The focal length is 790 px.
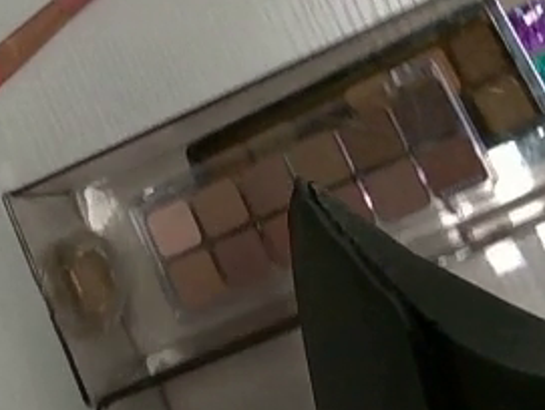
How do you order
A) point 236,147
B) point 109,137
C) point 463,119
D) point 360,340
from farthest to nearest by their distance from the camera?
point 109,137 → point 236,147 → point 463,119 → point 360,340

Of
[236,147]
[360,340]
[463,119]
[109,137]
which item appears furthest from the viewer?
[109,137]

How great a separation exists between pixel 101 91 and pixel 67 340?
11.1cm

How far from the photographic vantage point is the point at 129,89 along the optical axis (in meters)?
0.330

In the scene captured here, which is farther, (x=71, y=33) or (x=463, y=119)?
(x=71, y=33)

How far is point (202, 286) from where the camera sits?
317mm

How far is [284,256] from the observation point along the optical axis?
0.307m

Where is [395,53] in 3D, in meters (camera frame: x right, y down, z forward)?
(0.045, -0.057, 0.298)

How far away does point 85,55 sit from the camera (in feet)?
1.085

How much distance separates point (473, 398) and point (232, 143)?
0.806 ft

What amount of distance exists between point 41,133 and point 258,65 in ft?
0.325

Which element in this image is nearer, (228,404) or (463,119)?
(463,119)

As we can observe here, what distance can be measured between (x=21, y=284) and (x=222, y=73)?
0.416 feet

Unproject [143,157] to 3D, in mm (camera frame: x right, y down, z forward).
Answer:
(-54, -20, 326)

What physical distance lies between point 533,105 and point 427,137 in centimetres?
4.1

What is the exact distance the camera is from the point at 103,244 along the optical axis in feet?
1.057

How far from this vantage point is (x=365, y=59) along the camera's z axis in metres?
0.299

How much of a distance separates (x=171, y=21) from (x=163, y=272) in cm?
10.6

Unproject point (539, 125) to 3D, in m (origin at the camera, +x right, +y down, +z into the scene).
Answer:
(0.095, -0.029, 0.297)

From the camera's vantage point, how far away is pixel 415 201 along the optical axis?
0.964 feet

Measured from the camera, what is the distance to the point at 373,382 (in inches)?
3.95

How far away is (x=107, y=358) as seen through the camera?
296 millimetres

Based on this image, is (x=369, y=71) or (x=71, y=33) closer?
(x=369, y=71)
